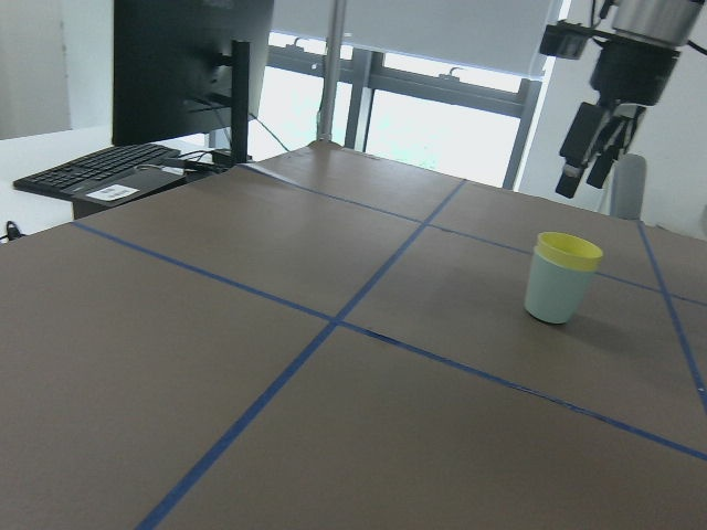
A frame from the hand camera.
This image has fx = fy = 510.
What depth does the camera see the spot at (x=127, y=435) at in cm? 38.6 centimetres.
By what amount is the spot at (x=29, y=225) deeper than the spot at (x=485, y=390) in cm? 26.7 centimetres.
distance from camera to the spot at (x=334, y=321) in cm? 57.5 centimetres.
